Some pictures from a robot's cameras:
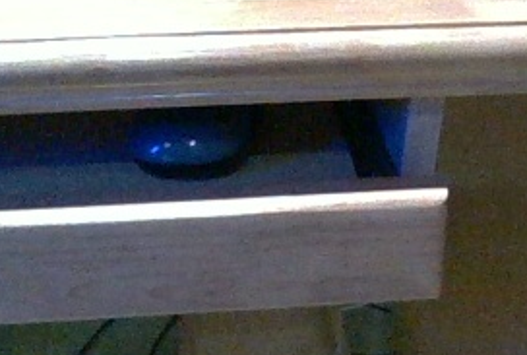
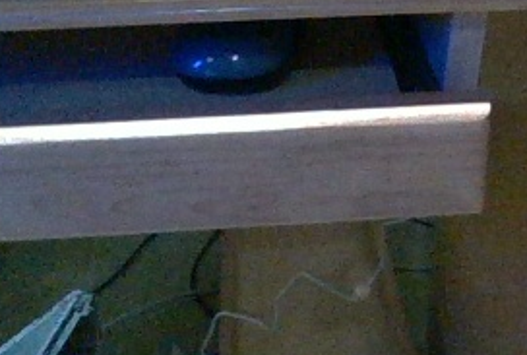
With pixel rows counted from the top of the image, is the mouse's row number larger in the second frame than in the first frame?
no

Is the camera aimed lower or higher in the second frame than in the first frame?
lower

